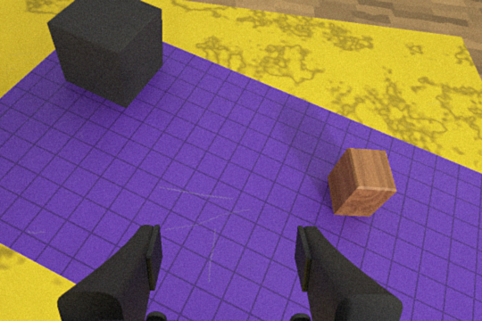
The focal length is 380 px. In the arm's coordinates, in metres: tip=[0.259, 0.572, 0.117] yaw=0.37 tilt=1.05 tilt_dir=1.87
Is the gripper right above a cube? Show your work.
Cube: at (109, 46)
Going straight down, the gripper lands at: (207, 298)
Offset right in the image ≈ -0.073 m
Offset up in the image ≈ 0.141 m
Image right, in the arm's axes = (cos(yaw), sin(yaw)) = (cos(0.37), sin(0.37)) = (0.932, 0.362)
Image up, in the arm's axes = (-sin(yaw), cos(yaw)) = (-0.362, 0.932)
Move = offset right × image right + offset up × image up = -0.073 × (0.932, 0.362) + 0.141 × (-0.362, 0.932) = (-0.119, 0.105) m
Target = tip + move = (0.259, 0.572) + (-0.119, 0.105) = (0.140, 0.677) m
Distance to move = √((-0.119)² + 0.105²) = 0.159 m
Lined up (within 0.02 m)? 0.159 ≥ 0.02, so no
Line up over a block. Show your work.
Block: at (361, 182)
Going straight down, the gripper lands at: (207, 298)
Offset right in the image ≈ 0.088 m
Offset up in the image ≈ 0.063 m
Image right, in the arm's axes = (cos(yaw), sin(yaw)) = (cos(0.37), sin(0.37)) = (0.932, 0.362)
Image up, in the arm's axes = (-sin(yaw), cos(yaw)) = (-0.362, 0.932)
Move = offset right × image right + offset up × image up = 0.088 × (0.932, 0.362) + 0.063 × (-0.362, 0.932) = (0.059, 0.091) m
Target = tip + move = (0.259, 0.572) + (0.059, 0.091) = (0.318, 0.663) m
Distance to move = √(0.059² + 0.091²) = 0.108 m
Lined up before the move (within 0.02 m)? 0.108 ≥ 0.02, so no
